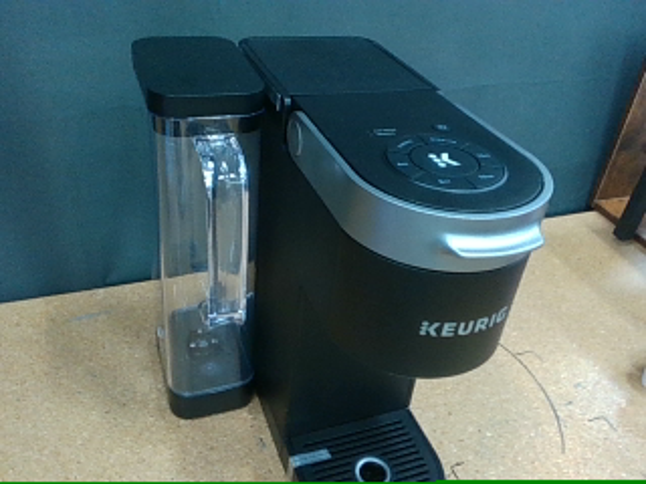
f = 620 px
The depth of the point at (219, 394) is 55.1 cm.
The point at (537, 414) appears at a camera distance of 60.4 cm.
From where the picture was taken, the point at (206, 426) is about 55.2 cm away.
The z-distance from the camera to the point at (390, 450) is 51.4 cm.
The direct distance between the point at (219, 394) and the point at (142, 105) works out to 29.8 cm.
